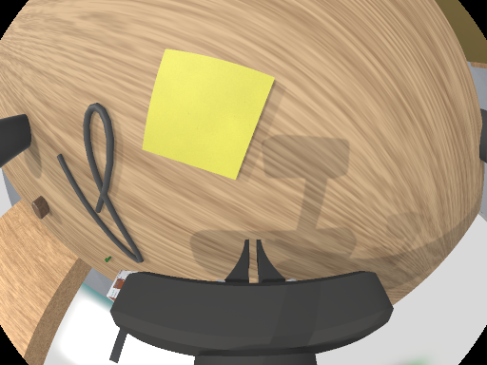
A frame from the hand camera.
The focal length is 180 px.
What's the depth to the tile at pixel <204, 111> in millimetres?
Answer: about 92 millimeters
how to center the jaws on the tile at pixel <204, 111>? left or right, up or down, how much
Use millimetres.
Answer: left by 29 millimeters, then up by 92 millimeters
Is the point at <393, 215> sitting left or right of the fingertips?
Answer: right
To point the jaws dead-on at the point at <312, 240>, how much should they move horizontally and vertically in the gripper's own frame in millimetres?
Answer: right by 54 millimeters, then down by 13 millimeters
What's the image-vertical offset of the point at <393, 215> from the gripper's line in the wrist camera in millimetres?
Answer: up by 8 millimeters
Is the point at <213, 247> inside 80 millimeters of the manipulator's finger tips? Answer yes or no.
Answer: yes
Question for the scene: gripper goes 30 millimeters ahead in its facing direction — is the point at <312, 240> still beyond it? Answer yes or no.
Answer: no
